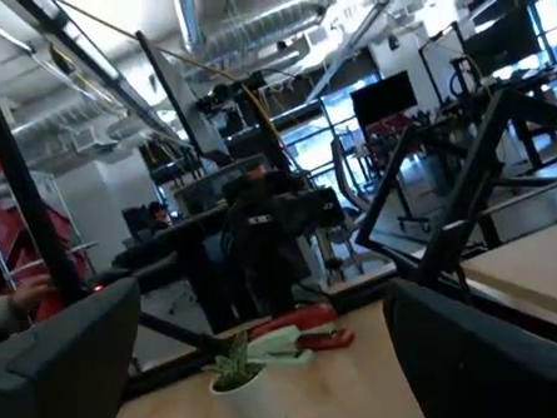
(1) vertical distance from gripper axis to the pot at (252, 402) (tool frame)? [cm] Leave out the unit. Use signs: + is up.
Solution: -29.2
(2) Approach-axis distance from fingertips to the pot, please. [cm] Leave out the unit.
Solution: 26.4
